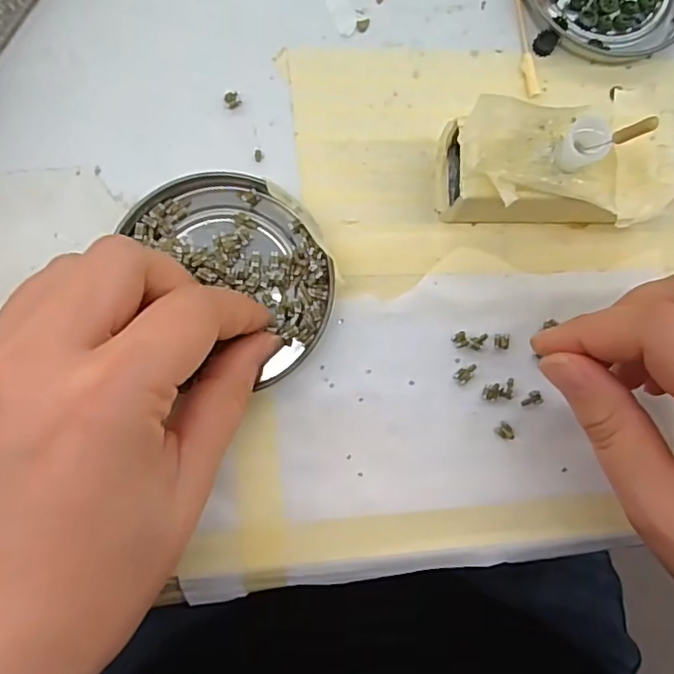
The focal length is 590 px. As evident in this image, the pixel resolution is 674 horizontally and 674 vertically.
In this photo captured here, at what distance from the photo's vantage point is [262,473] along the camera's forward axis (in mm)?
220

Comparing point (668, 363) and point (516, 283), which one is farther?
point (516, 283)

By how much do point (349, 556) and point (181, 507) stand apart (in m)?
0.078

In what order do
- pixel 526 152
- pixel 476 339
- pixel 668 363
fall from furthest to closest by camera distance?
pixel 476 339 > pixel 526 152 > pixel 668 363

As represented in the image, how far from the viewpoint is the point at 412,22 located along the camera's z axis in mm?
234

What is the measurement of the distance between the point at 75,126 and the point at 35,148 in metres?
0.017

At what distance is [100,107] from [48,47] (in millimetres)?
30

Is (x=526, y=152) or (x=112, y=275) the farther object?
(x=526, y=152)

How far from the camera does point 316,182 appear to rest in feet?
0.749

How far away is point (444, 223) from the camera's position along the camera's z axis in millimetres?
228

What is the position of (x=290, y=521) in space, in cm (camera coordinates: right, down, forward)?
(-1.6, 6.7, 22.0)

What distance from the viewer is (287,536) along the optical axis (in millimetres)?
221

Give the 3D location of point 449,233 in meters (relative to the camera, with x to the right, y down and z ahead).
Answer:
(0.045, -0.040, 0.228)

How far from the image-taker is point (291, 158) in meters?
0.230

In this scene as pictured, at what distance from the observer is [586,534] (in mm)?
219

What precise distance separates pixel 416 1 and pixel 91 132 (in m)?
0.138

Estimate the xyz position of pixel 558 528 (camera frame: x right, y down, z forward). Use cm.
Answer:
(8.4, 7.3, 22.0)

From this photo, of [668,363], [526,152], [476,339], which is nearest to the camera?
[668,363]

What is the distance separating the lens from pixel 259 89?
23.1cm

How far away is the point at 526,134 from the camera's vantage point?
19.6 centimetres

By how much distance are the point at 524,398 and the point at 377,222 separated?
3.49 inches

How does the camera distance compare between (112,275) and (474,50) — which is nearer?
(112,275)

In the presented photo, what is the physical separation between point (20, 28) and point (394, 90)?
0.143 meters
